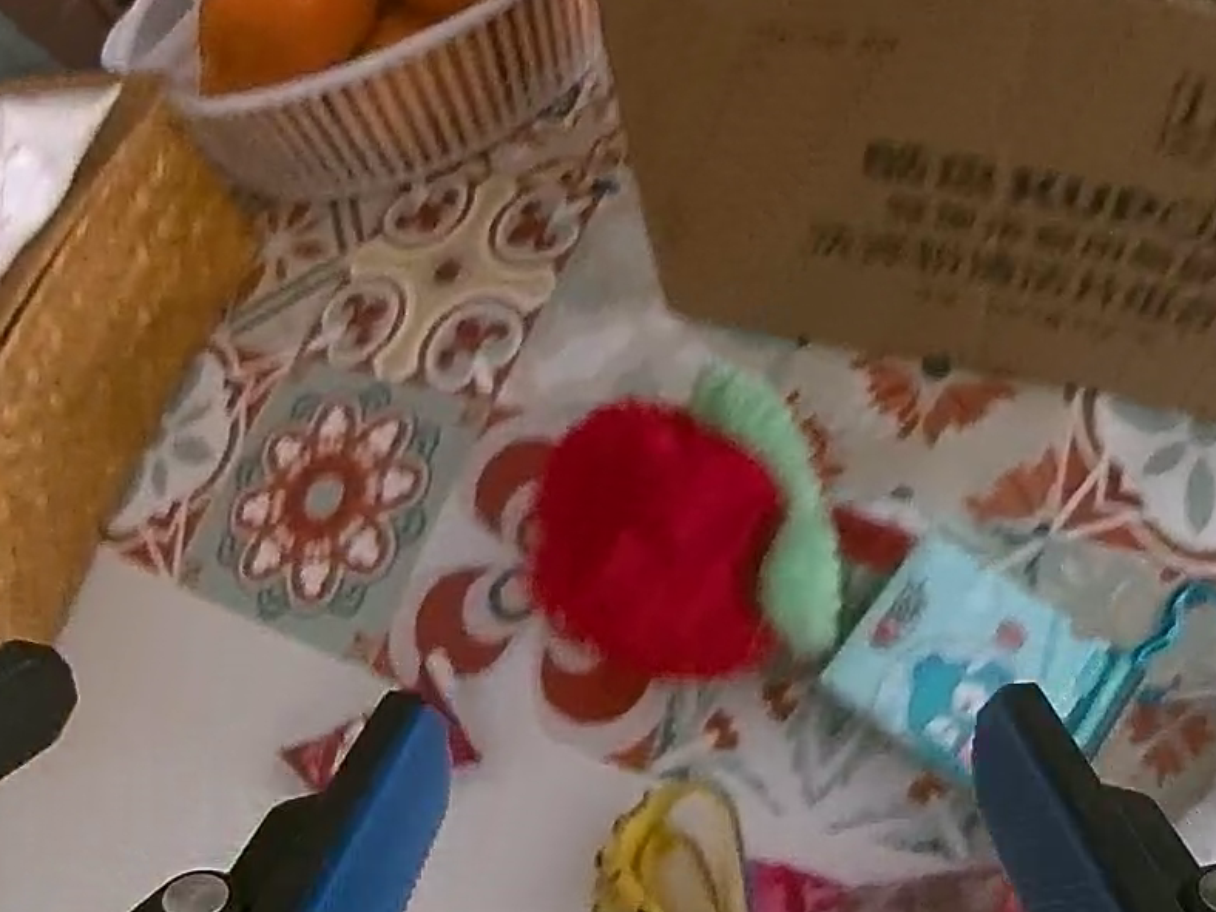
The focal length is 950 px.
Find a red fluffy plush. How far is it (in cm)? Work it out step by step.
Pixel: (655, 516)
Edges: (642, 674), (668, 408)
Span in the image = sqrt((668 - 642)^2 + (674 - 408)^2) = 267 px
Real span: about 6.3 cm
Depth = focal length * real span / span in the image = 950 * 6.3 / 267 = 22.4 cm
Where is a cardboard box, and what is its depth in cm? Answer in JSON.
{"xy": [1048, 71], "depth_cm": 18.1}
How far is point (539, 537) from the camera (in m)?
0.229
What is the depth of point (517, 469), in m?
0.296
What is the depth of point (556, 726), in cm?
25.4
